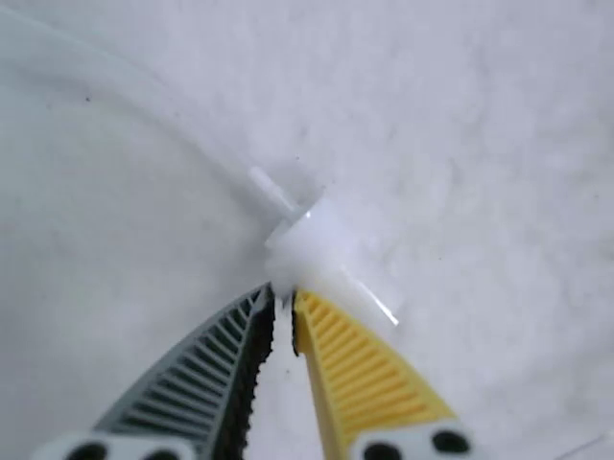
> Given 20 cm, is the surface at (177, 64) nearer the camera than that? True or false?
True
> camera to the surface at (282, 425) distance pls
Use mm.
154 mm
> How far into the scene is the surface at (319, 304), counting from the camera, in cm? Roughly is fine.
12 cm
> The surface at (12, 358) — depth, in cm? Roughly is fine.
15 cm
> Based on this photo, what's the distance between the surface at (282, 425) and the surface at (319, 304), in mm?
60 mm
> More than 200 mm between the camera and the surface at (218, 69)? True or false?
False
